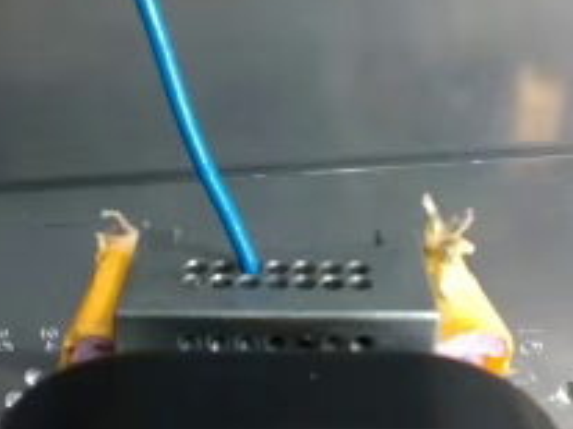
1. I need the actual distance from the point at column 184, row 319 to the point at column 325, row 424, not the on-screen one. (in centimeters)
3.2 cm
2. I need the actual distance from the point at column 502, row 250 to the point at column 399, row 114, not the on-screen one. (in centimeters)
4.7 cm
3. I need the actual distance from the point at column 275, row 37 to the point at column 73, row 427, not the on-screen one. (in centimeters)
16.7 cm
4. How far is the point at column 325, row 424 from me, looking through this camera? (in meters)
0.078 m
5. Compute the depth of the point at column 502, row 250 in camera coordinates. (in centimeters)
22.8 cm
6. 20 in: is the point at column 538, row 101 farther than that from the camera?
no
